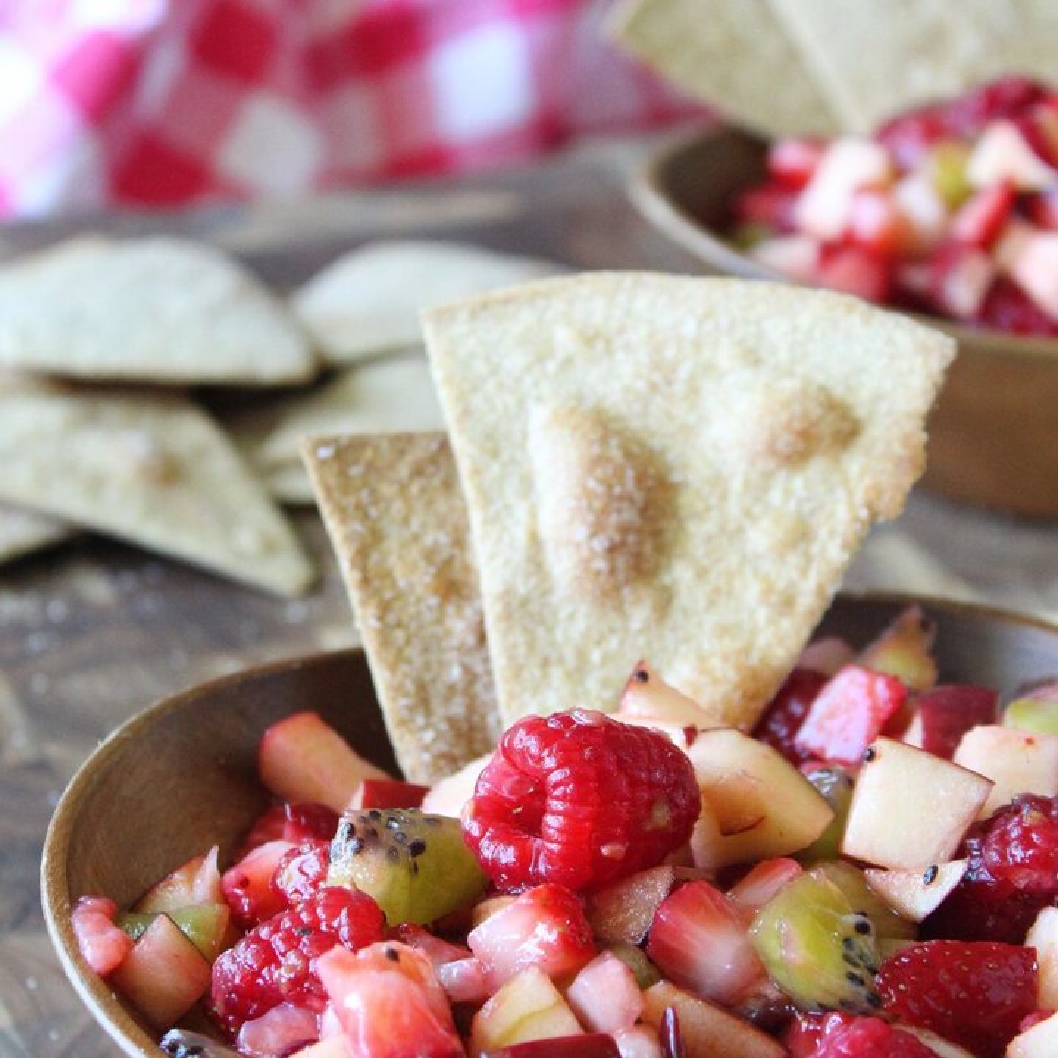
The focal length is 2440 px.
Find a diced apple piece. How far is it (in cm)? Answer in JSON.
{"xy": [709, 1026], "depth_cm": 21.2}
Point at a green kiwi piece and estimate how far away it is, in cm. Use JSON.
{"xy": [406, 863], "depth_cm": 22.5}
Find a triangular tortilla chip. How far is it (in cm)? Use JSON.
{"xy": [673, 472], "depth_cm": 28.3}
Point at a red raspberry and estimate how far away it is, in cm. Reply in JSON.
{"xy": [578, 801], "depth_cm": 22.1}
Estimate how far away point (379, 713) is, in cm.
27.7
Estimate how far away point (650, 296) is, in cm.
28.8
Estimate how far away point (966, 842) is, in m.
0.233
